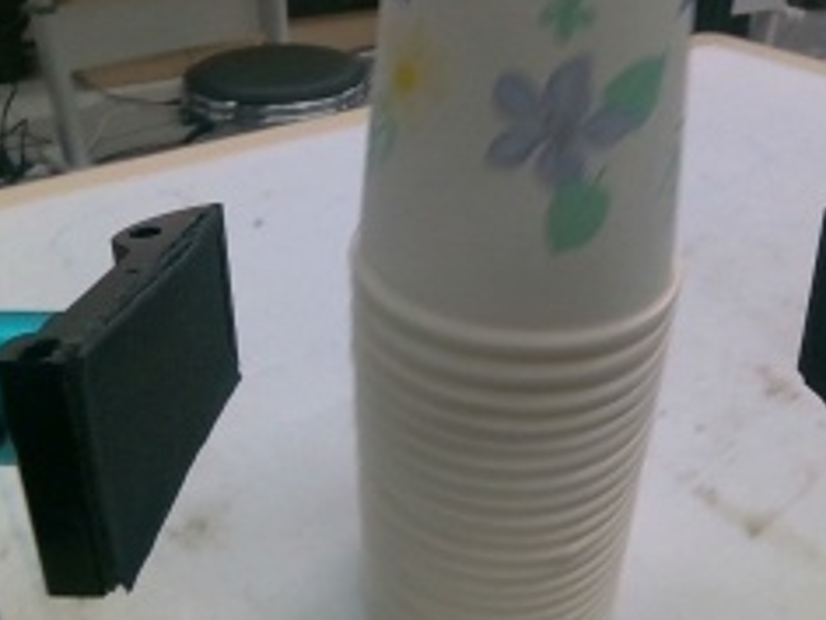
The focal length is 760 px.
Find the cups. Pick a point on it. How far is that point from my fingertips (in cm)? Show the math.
Where the fingertips would meet: pixel (521, 282), depth: about 11.2 cm
Cups: pixel (523, 257), depth: about 13.4 cm
Ahead = object depth - fingertip depth = 13.4 - 11.2 = 2.2 cm
Right of the fingertips: about 0.2 cm
Down from the fingertips: about -0.3 cm
Total distance = sqrt(ahead^2 + right^2 + down^2) = sqrt(2.2^2 + 0.2^2 + (-0.3)^2) = 2.2 cm
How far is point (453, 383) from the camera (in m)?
0.14
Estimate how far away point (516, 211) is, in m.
0.13
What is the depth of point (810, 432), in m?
0.27
